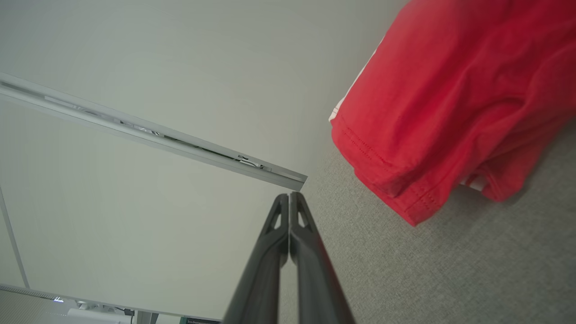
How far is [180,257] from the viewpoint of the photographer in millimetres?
940

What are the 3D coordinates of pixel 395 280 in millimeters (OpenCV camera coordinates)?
(92, 85, 183)

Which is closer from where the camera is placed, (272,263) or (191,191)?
(272,263)

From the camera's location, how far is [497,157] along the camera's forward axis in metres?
0.123

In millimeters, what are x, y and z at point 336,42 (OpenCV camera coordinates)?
(136, -373, 597)

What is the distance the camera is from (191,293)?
1064 mm

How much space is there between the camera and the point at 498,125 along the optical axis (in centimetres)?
10.8

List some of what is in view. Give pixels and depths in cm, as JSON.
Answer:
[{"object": "garment", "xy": [454, 98], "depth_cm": 11.9}]

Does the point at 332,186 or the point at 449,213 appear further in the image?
the point at 332,186

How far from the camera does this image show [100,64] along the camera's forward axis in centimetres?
57.1

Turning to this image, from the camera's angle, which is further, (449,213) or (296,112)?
(296,112)

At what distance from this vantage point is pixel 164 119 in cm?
66.2

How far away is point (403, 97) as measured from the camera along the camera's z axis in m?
0.144

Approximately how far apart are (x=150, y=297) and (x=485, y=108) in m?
1.358

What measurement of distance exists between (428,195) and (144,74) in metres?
0.727

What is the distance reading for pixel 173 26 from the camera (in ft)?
1.789

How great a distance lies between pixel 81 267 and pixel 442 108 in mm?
1345

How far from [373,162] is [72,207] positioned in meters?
1.060
